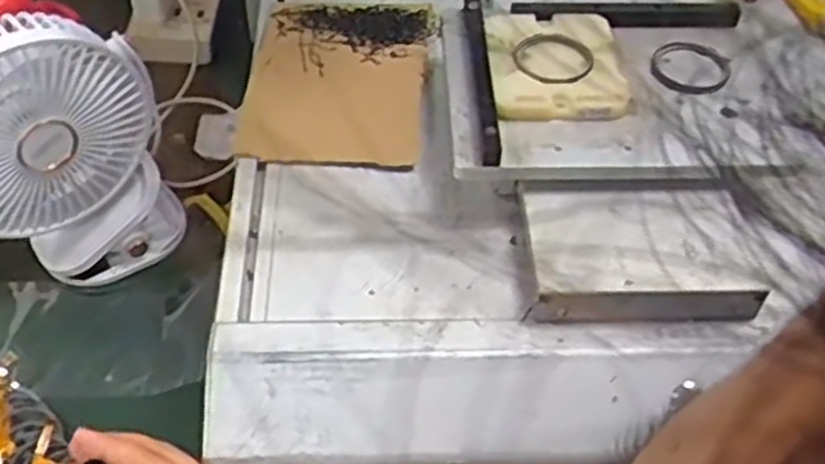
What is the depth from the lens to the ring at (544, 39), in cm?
50.5
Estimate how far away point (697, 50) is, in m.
0.53
